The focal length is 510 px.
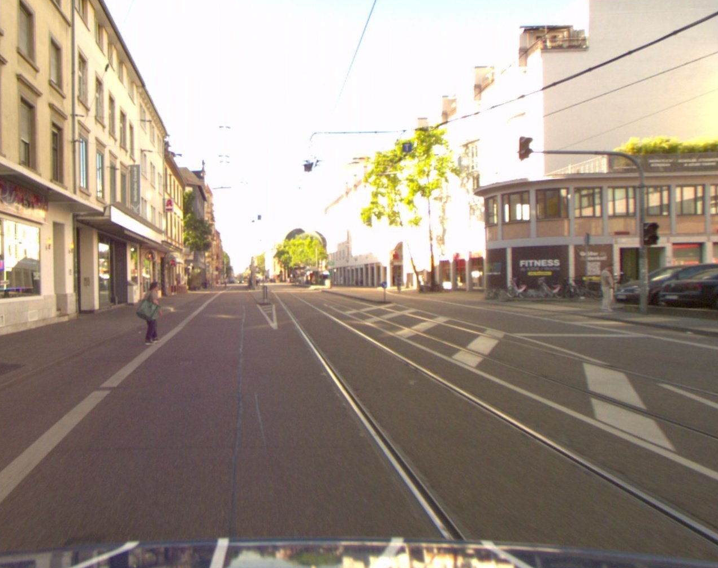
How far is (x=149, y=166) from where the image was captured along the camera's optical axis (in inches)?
1262

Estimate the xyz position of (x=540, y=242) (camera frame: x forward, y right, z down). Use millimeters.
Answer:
(31374, 9015, -2208)

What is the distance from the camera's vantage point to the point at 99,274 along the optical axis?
19991 millimetres

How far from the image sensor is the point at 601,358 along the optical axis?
1225cm

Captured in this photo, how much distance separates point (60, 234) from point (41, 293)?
3.13 meters

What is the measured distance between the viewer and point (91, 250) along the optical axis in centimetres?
1936

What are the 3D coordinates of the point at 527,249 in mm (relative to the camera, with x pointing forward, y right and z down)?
(31635, 8453, -1915)

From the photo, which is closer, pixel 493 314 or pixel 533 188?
pixel 493 314

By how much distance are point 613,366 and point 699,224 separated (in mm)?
25539

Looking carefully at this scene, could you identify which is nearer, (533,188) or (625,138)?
(533,188)

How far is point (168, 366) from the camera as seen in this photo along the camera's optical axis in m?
9.40

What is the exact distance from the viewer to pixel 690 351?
1395 cm

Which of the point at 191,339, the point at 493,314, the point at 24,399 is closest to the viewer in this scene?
the point at 24,399

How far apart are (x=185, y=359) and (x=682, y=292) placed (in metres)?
17.2

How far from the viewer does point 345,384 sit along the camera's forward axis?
8463 mm

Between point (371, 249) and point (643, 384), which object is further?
point (371, 249)

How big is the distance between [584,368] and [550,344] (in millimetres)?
3588

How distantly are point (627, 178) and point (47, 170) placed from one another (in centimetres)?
2853

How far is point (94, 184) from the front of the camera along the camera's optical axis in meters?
19.4

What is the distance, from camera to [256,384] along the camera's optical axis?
8.22 m

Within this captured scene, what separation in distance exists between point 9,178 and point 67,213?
664cm

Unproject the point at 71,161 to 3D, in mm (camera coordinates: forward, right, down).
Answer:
(16654, -10427, -4461)

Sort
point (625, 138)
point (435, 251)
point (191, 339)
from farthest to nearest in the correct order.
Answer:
point (435, 251) > point (625, 138) > point (191, 339)
